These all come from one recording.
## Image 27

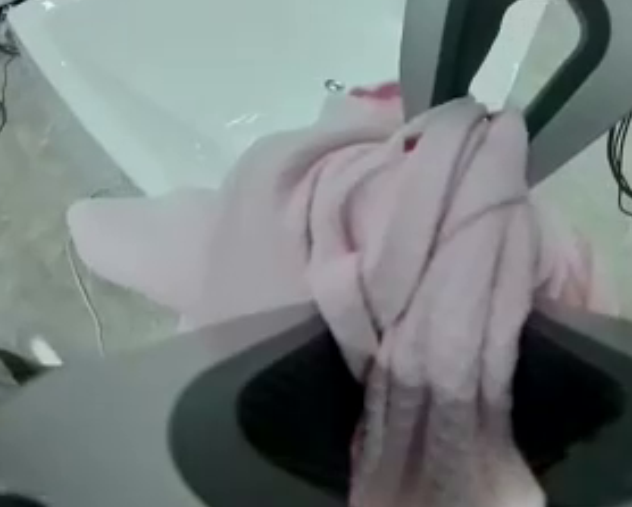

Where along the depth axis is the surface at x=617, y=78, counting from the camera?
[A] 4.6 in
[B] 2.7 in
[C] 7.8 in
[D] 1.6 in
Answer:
B
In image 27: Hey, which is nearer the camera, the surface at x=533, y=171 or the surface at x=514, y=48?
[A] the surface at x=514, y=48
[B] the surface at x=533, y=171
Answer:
B
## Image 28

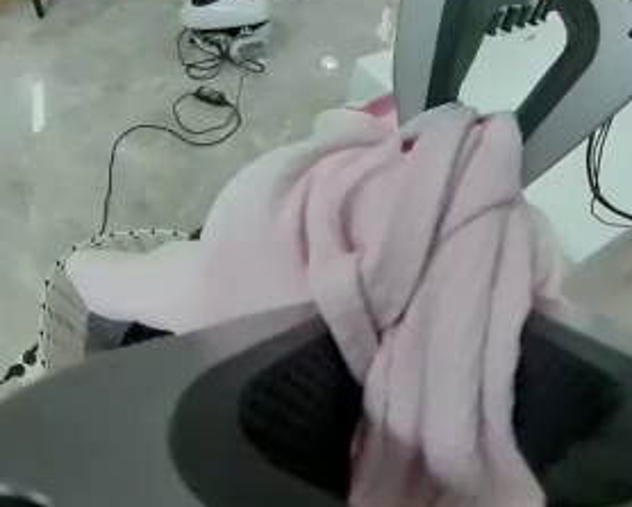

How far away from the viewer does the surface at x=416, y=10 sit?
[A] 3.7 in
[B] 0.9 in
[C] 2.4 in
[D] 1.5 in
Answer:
A
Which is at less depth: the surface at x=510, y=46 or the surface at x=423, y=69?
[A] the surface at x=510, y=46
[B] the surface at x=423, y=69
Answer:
B
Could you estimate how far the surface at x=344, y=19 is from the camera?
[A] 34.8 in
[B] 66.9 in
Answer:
B
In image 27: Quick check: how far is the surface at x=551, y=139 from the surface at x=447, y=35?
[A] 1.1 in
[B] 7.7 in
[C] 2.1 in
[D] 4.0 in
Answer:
C
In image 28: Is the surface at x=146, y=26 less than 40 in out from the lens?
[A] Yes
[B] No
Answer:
B
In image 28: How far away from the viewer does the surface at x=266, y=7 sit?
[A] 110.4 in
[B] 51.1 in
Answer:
B
